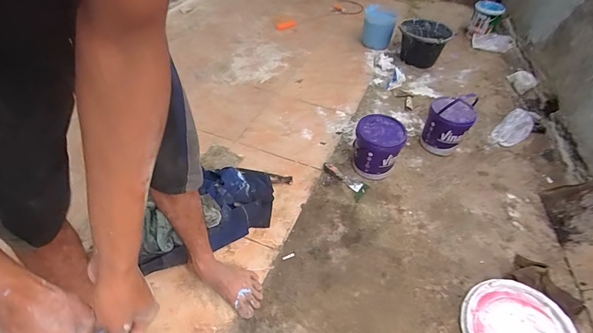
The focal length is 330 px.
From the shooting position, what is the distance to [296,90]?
1769 millimetres

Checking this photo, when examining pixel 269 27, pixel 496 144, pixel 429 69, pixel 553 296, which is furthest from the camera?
pixel 269 27

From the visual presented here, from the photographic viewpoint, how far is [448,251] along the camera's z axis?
3.547 ft

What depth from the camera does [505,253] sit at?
1.077 m

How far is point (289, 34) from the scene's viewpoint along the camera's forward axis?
221.6cm

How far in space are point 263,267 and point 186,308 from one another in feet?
0.795

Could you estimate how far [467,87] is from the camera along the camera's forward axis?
1856 millimetres

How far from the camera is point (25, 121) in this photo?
533 mm

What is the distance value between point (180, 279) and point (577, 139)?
165.4 centimetres

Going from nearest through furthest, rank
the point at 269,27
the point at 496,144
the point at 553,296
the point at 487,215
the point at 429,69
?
1. the point at 553,296
2. the point at 487,215
3. the point at 496,144
4. the point at 429,69
5. the point at 269,27

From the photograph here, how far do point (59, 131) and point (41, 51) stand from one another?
0.135 metres

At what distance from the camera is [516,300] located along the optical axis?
36.93 inches

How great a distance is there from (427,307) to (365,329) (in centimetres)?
20.1

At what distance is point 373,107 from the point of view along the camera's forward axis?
5.398ft

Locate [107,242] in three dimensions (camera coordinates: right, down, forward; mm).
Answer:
(-213, 87, 384)

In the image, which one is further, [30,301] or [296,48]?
[296,48]

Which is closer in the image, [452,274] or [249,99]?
[452,274]

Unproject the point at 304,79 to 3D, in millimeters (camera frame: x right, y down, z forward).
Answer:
(49, -479, 1854)

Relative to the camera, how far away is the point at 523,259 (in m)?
1.037

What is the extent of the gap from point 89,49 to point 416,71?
192.6cm

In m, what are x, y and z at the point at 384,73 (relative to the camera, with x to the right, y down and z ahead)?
(0.505, -0.524, 1.881)

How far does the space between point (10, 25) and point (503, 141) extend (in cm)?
168.8

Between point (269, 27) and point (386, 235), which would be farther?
point (269, 27)
